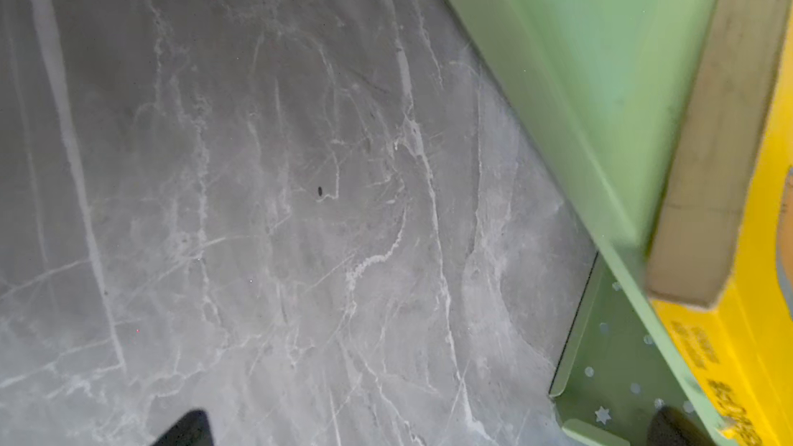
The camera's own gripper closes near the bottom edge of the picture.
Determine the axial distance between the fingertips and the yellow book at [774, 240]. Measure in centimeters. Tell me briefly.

Close to 3.6 cm.

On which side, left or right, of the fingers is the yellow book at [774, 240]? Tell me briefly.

Looks like right.

